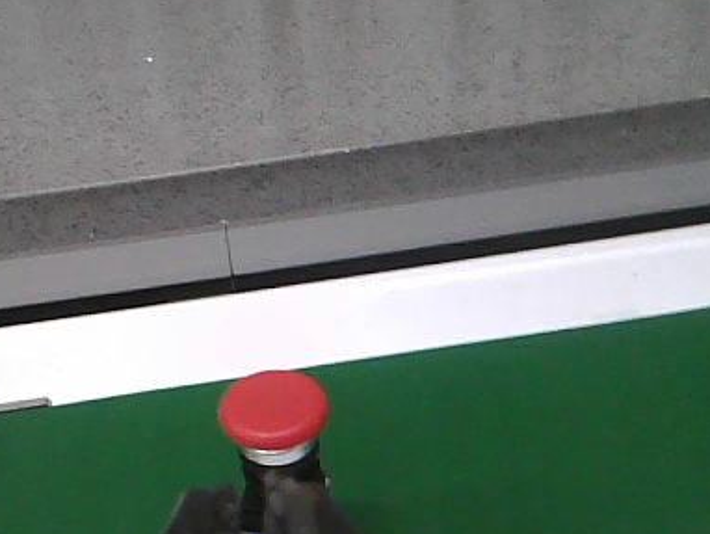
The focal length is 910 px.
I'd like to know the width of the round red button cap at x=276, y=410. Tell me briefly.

About 39mm across.

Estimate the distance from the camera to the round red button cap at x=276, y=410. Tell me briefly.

Roughly 327mm.

